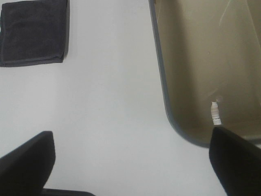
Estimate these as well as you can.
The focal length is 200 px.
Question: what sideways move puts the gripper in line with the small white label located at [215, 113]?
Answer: 18.3 cm right

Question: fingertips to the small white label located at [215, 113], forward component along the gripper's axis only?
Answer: 28.0 cm

